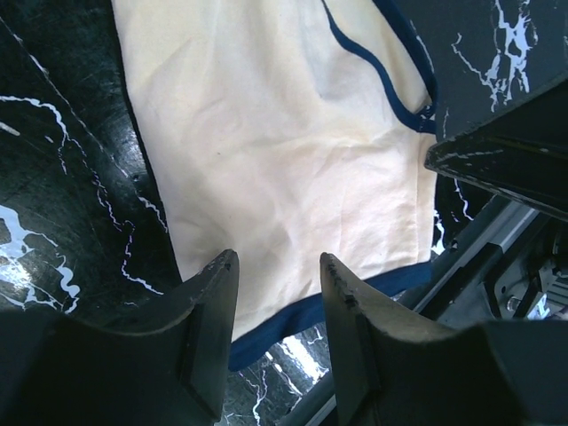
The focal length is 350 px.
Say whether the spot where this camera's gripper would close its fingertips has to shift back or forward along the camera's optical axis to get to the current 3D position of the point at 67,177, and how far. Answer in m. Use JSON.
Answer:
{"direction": "back", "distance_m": 0.019}

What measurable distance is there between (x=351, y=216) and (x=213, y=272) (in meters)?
0.096

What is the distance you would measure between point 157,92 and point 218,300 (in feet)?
0.276

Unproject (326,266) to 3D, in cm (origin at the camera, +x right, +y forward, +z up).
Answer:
(1.7, 14.0, -2.0)

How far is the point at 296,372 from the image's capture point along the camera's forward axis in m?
0.203

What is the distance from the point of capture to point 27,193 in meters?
0.125

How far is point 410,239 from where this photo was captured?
8.12 inches

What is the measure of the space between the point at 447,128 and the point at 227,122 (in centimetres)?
15.5

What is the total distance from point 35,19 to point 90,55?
0.059 feet

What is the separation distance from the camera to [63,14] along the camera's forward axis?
12.1 cm

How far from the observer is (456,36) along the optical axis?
0.709ft

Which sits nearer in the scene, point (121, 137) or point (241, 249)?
point (121, 137)

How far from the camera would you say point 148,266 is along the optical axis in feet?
0.494

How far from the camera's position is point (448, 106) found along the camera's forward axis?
0.224m

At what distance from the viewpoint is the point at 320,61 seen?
163 mm

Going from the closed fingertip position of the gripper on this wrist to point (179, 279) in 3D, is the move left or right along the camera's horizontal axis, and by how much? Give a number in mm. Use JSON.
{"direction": "left", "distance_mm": 47}

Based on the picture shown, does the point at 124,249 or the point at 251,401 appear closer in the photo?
the point at 124,249

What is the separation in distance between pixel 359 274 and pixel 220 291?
4.26 inches

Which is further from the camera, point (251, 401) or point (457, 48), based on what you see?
point (457, 48)

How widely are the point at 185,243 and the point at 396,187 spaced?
121 mm

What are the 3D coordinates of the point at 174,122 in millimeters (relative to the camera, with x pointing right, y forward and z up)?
(-44, 137, 37)

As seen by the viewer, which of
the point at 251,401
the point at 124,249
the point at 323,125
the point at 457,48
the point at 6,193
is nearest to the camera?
the point at 6,193

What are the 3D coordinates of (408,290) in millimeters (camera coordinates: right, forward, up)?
(91, 254, -55)

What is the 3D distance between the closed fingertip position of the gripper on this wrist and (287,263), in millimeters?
21

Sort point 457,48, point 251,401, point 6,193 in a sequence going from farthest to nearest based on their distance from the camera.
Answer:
1. point 457,48
2. point 251,401
3. point 6,193

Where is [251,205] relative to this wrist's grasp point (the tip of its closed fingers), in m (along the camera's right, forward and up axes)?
(-0.013, 0.006, 0.024)

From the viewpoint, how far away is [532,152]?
0.504ft
